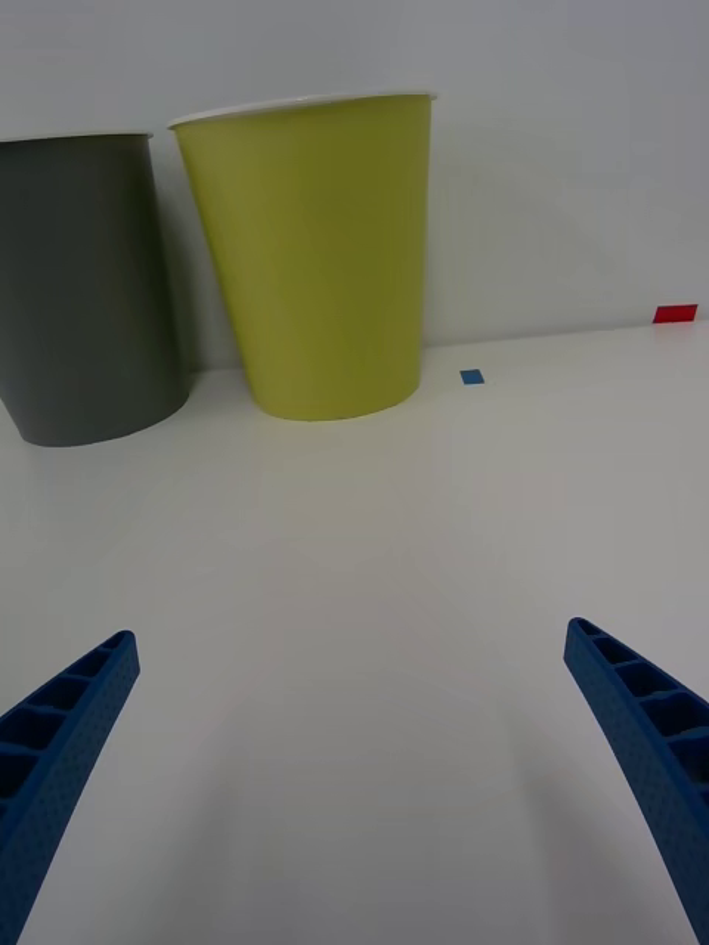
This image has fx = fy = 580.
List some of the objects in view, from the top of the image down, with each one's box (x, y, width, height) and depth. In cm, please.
1. yellow-green cup: [170, 93, 261, 328], 40.4 cm
2. dark gray cup: [0, 134, 188, 312], 46.5 cm

